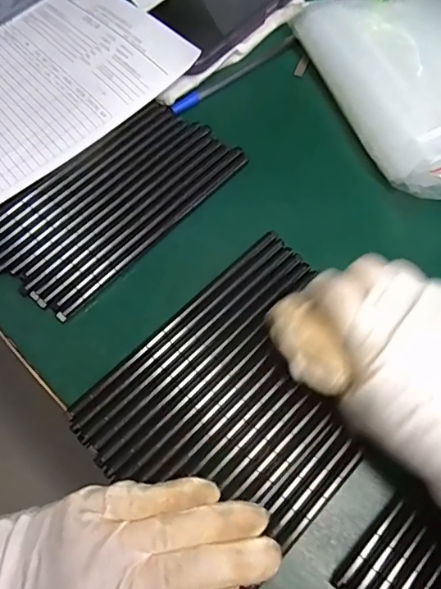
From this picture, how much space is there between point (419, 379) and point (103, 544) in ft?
0.544

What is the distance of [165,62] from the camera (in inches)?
14.59

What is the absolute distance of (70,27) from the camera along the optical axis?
0.413 metres

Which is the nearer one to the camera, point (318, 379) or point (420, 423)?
point (420, 423)

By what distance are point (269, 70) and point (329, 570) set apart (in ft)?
1.181

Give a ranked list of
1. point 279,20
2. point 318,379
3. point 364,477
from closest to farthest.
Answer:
point 318,379 → point 364,477 → point 279,20

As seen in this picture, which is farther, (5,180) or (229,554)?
(5,180)

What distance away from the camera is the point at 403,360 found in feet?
0.714

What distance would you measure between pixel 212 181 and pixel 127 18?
0.600 feet

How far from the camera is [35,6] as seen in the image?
437 millimetres

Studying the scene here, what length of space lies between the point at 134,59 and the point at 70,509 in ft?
1.084

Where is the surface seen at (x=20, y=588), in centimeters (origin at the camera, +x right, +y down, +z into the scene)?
(-9.8, 14.4, 23.1)

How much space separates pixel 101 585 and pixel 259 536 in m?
0.078

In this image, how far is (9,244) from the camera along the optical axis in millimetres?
318

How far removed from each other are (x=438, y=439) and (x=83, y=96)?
13.32 inches

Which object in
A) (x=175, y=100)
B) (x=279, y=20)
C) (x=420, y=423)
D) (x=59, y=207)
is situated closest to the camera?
(x=420, y=423)

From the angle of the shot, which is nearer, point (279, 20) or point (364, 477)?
point (364, 477)

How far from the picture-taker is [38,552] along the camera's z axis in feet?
0.776

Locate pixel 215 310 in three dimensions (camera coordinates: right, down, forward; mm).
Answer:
(-3, 10, 295)

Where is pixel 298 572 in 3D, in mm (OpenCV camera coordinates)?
(40, 142, 241)

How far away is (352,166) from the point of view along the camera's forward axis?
35.4 centimetres

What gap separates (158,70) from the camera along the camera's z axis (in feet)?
1.214

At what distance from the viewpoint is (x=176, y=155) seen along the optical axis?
1.148 ft
